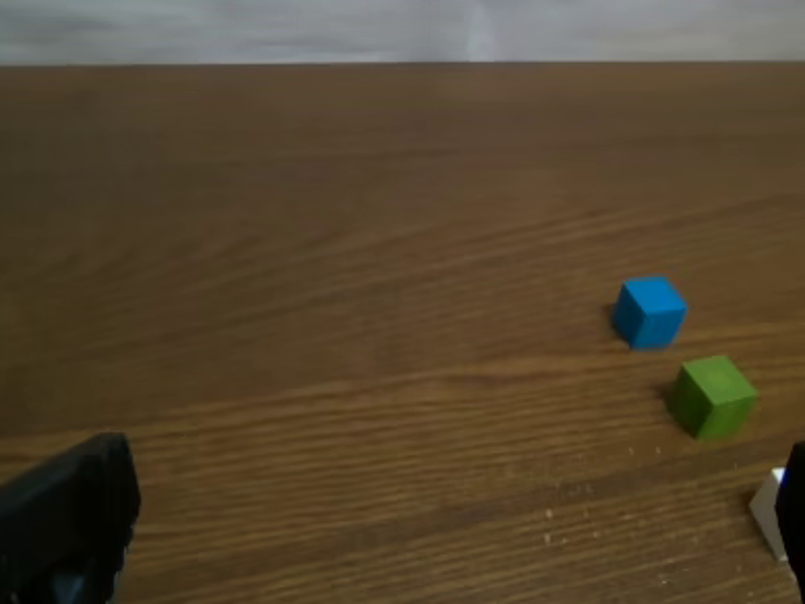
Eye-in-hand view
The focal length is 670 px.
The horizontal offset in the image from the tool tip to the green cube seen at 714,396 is 11.1 cm right.
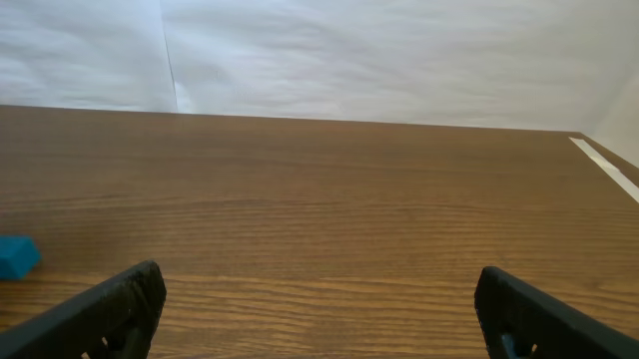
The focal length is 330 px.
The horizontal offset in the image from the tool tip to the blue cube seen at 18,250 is 26.5 cm left.
